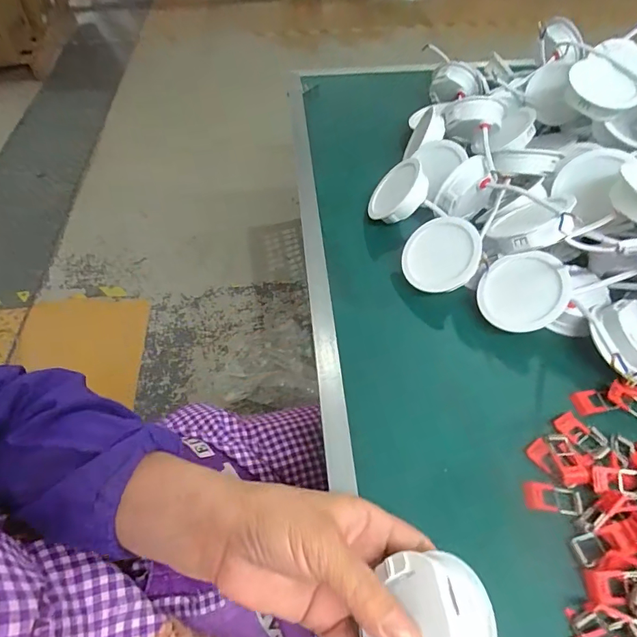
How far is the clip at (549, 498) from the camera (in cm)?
29.2
